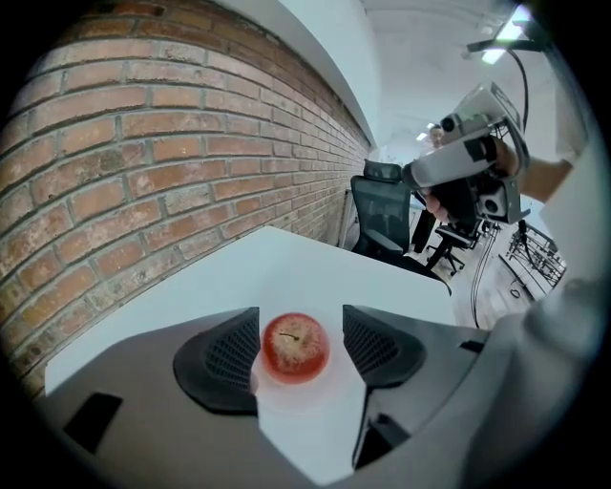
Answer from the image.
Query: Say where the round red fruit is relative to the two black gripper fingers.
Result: Between the two gripper fingers
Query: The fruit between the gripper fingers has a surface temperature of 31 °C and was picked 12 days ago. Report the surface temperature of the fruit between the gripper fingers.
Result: 31 °C
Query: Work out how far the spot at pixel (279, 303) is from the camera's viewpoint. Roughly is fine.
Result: Looks like 250 mm.
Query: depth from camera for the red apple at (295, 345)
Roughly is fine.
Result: Roughly 119 mm from the viewpoint.
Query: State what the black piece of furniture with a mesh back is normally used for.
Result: It is an office chair, normally used for sitting at a desk.
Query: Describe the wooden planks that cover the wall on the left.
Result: The wall on the left is not covered in wooden planks; it is made of reddish bricks.
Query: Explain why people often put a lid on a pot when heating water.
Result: A lid traps heat and steam, so the water boils faster.
